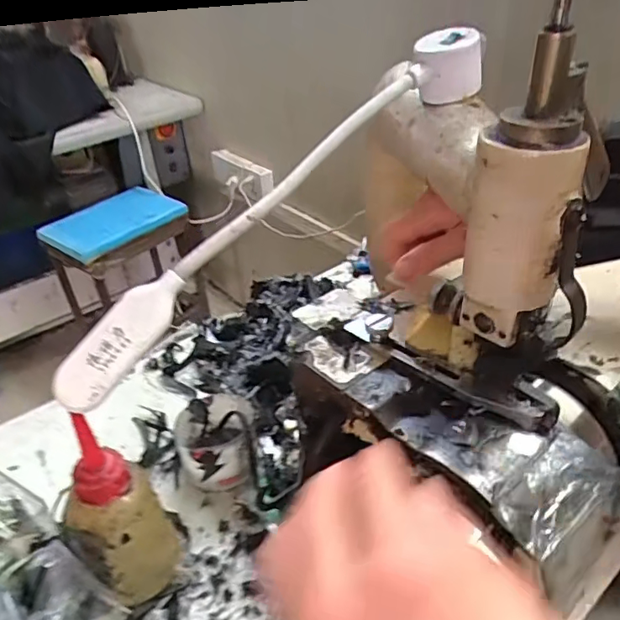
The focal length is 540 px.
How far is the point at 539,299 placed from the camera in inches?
11.31

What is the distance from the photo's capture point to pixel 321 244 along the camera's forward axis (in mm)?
1284

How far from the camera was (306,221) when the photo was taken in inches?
50.42

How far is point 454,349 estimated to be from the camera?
0.35m

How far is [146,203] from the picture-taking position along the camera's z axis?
135.3 cm

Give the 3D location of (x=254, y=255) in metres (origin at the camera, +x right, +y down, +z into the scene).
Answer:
(-0.160, -0.155, 1.546)

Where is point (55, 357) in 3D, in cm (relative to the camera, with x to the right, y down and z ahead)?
(-77.3, 14.4, 164.7)

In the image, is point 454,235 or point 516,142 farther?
point 454,235

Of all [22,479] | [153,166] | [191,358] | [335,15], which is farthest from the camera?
[153,166]

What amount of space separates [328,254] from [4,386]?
1.05 meters

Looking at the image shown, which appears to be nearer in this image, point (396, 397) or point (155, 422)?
point (396, 397)

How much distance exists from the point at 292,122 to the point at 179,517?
965mm

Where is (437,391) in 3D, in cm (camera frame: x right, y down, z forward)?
(8.1, 5.2, 34.5)

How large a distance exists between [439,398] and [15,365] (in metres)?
1.59

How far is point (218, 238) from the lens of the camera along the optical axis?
284 millimetres

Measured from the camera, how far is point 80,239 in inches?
50.58

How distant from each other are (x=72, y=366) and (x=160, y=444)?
249mm

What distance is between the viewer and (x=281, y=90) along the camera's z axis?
3.641 feet

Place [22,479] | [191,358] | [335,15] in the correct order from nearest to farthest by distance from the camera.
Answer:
[22,479], [191,358], [335,15]

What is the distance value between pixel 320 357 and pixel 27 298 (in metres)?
1.36

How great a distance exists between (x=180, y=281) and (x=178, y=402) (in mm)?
289

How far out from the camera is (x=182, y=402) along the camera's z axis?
0.54 metres

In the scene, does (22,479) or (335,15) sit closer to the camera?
(22,479)
